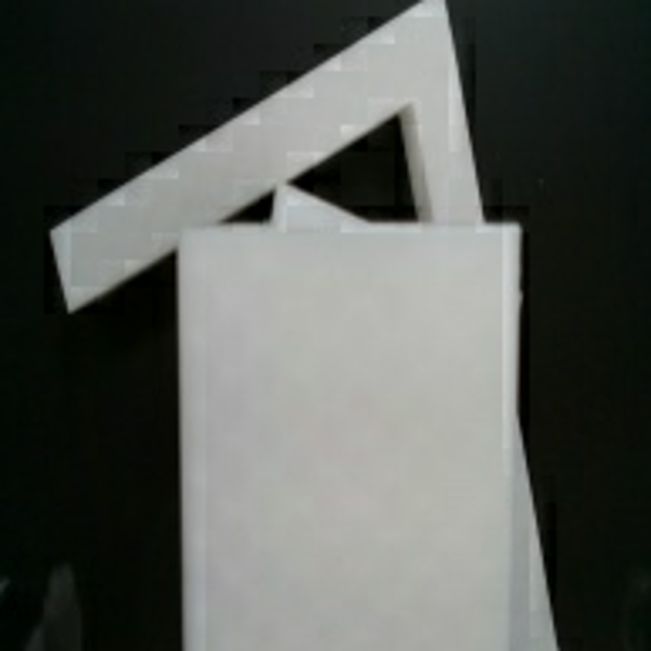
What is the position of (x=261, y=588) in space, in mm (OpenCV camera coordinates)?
(-11, 25, 89)

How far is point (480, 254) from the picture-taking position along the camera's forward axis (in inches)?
3.40

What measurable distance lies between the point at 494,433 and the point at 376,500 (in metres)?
0.020

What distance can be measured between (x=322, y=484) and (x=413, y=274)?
0.024m

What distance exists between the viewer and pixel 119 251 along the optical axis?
0.693ft

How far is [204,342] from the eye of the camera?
0.086 meters

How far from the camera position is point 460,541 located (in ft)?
0.291

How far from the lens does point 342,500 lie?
8.8cm

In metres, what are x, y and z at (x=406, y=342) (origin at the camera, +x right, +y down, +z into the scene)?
(0.013, 0.002, 0.086)

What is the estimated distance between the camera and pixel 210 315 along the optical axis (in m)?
0.085

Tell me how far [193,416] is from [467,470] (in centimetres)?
4.5

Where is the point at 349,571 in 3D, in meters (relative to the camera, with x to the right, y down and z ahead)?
(0.004, 0.023, 0.089)

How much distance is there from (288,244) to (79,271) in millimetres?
156

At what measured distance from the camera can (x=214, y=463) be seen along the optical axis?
0.286 feet

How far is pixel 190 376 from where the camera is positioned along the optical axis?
8.6cm

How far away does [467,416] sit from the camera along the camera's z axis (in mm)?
87

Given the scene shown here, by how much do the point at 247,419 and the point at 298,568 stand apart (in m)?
0.016
